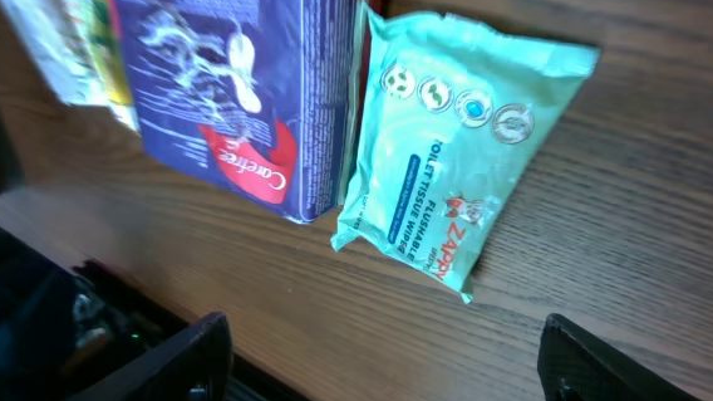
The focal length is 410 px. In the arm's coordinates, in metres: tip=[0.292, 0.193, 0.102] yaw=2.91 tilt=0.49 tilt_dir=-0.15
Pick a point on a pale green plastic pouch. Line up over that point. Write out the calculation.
Pale green plastic pouch: at (471, 87)
Going straight down, the gripper lands at: (484, 191)
Gap right in the image ≈ -0.010 m
Gap up in the image ≈ 0.039 m
Image right, in the arm's axes = (cos(yaw), sin(yaw)) = (cos(2.91), sin(2.91)) = (-0.973, 0.230)
Image up, in the arm's axes = (-sin(yaw), cos(yaw)) = (-0.230, -0.973)
Move = gap right * image right + gap up * image up = -0.010 * (-0.973, 0.230) + 0.039 * (-0.230, -0.973) = (0.001, -0.040) m
Goal = tip + move = (0.292, 0.193) + (0.001, -0.040) = (0.293, 0.153) m
Distance to move = sqrt(0.001^2 + (-0.040)^2) = 0.040 m
Lined up already (within 0.02 m)? 0.040 >= 0.02, so no
